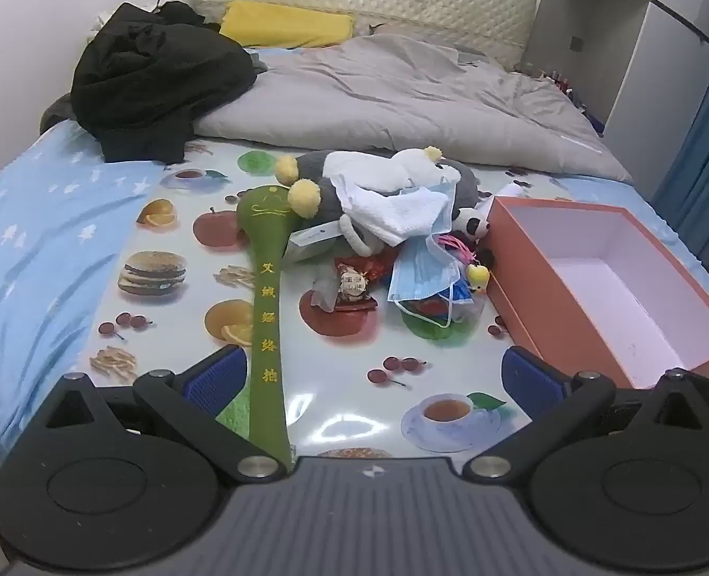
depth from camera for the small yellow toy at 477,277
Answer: 47.4 cm
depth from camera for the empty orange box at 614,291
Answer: 59.4 cm
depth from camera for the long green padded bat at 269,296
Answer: 45.3 cm
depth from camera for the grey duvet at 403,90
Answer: 96.5 cm
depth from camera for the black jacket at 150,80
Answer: 63.4 cm
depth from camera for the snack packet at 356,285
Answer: 49.4 cm
